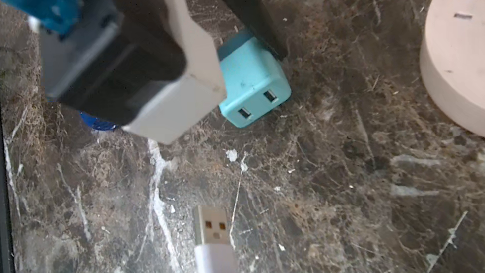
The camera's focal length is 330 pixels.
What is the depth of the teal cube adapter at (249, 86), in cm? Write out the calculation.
True span ≈ 4.7 cm
Edges: (222, 46), (267, 113)
Span in pixels = √((267 - 222)² + (113 - 46)²) = 81 px
Distance from the camera = focal length × true span / span in pixels = 330 × 4.7 / 81 = 19.1 cm
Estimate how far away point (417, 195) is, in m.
0.18
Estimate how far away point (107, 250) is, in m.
0.26
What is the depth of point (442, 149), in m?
0.18
